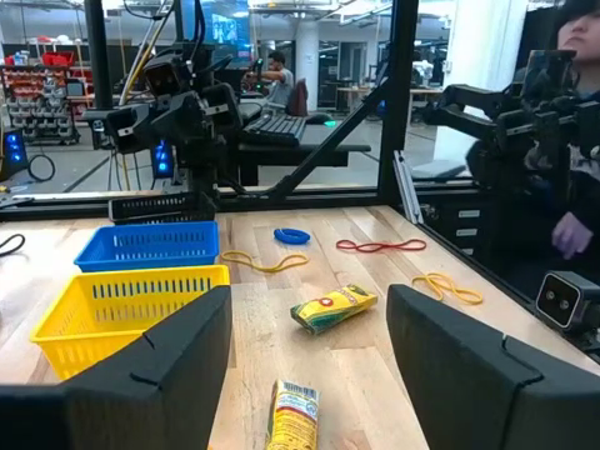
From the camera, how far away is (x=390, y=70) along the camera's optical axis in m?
0.723

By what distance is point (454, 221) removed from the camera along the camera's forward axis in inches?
33.13

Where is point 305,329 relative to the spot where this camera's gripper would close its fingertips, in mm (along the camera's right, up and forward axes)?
(1, -85, 298)

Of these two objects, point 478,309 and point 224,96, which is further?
point 224,96

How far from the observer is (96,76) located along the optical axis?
1101 millimetres

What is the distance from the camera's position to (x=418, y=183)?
2.820ft

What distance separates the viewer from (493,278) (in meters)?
0.516

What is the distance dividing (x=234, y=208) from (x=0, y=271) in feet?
1.254

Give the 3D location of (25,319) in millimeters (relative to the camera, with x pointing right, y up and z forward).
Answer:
(-291, -100, 408)

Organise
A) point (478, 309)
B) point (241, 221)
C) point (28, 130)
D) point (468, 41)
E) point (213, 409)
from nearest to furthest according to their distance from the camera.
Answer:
point (213, 409)
point (478, 309)
point (241, 221)
point (468, 41)
point (28, 130)

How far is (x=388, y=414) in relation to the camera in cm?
30.6

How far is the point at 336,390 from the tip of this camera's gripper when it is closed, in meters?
0.247

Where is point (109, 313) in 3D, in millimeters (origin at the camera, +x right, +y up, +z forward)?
(-190, -87, 389)

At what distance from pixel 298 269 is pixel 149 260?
0.196 meters

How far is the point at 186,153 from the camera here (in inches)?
27.07

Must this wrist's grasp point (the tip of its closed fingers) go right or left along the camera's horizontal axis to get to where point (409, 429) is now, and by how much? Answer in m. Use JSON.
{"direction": "right", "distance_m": 0.075}

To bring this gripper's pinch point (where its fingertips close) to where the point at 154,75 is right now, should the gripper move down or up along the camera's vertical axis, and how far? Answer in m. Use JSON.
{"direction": "up", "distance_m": 0.228}

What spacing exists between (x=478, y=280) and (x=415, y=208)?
9.28 inches

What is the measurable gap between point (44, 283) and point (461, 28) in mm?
3600

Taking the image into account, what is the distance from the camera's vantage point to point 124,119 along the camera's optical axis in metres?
0.567

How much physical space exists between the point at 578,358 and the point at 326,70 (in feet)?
12.876

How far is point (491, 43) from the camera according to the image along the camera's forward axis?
10.254ft

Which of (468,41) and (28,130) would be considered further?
(28,130)

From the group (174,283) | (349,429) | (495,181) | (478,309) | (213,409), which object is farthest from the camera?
(495,181)

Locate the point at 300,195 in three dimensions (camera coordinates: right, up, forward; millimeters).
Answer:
(-1, 58, 807)

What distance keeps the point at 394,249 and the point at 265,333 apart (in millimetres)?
279

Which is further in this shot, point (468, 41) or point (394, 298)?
point (468, 41)
